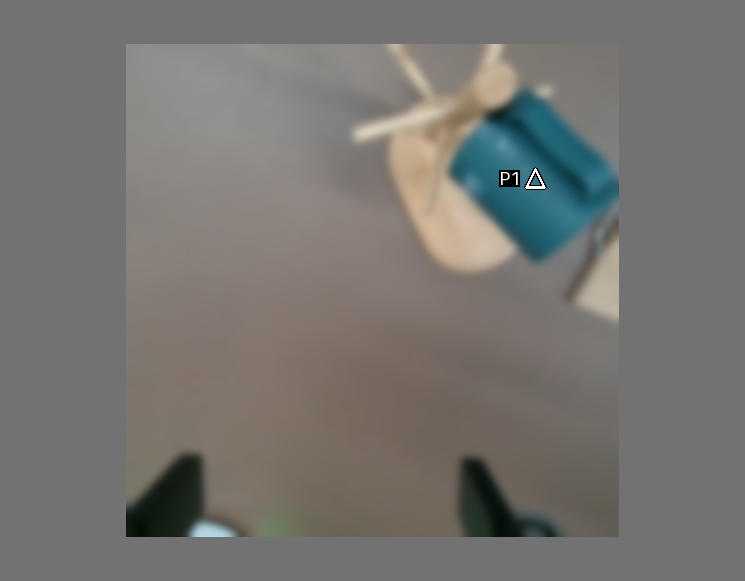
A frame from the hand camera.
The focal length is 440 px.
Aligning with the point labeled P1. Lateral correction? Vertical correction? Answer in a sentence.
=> Lining the jaws up with the point labeled P1 requires a translation of 4.9 inches right and 5.6 inches up.
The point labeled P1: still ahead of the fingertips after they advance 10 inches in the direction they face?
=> No
